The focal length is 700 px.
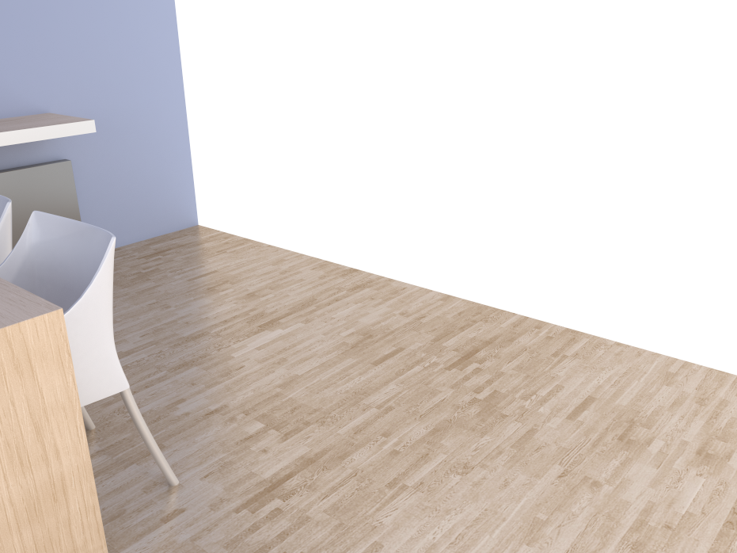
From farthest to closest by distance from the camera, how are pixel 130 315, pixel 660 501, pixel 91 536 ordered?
pixel 130 315
pixel 660 501
pixel 91 536

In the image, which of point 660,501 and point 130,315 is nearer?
point 660,501

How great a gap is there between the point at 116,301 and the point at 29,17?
1.54 m

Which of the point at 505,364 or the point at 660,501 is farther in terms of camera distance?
the point at 505,364

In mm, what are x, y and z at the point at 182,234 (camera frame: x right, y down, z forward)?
(-1196, -267, 4500)

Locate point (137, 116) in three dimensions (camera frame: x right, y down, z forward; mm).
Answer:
(-1382, -958, 4187)

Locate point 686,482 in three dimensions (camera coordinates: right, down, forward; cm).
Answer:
(95, 61, 209)

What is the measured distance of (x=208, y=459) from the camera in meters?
2.23

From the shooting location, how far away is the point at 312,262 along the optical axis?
397 cm

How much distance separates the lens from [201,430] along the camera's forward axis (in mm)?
2389

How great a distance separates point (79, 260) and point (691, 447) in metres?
1.98

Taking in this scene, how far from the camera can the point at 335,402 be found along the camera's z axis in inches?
100

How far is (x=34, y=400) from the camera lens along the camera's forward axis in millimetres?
1564

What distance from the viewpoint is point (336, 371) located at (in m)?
2.77

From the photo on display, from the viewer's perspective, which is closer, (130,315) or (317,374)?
(317,374)

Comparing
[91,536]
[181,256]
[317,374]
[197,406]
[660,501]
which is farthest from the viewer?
[181,256]

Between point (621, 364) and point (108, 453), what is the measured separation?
193cm

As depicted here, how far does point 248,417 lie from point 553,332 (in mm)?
1396

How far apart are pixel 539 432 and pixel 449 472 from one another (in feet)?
1.28

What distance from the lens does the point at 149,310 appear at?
336 cm

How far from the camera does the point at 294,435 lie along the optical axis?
235 cm

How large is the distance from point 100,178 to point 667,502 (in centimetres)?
342

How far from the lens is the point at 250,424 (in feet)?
7.94
